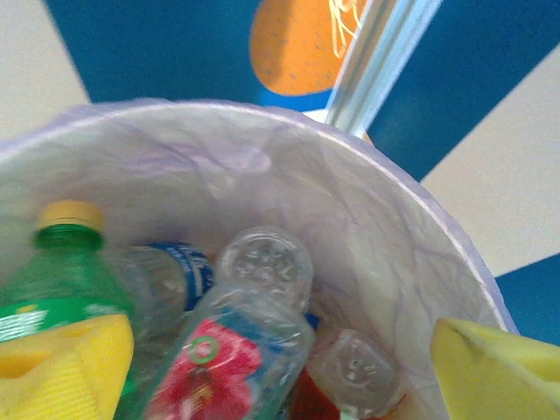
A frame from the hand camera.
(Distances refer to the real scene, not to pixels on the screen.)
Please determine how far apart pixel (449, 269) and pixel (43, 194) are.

8.1 inches

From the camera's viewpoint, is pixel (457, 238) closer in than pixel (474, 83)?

yes

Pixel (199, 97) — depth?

13.3 inches

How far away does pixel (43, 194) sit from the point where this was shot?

6.8 inches

